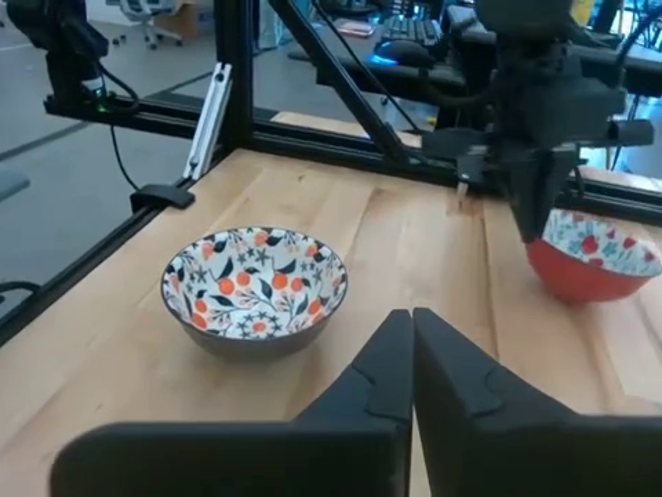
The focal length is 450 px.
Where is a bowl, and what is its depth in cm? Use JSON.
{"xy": [255, 280], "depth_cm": 34.7}
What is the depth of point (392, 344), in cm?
8.3
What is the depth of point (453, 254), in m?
0.454
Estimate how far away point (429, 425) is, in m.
0.084
